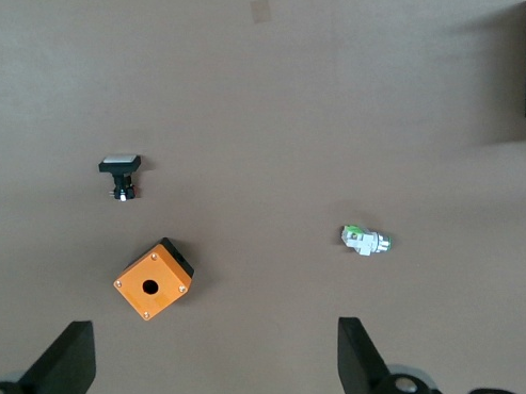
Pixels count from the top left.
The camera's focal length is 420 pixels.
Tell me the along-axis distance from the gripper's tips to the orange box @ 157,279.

around 377mm

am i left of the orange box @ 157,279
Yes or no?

no

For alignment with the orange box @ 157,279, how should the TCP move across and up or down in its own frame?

106mm to the left / 114mm down

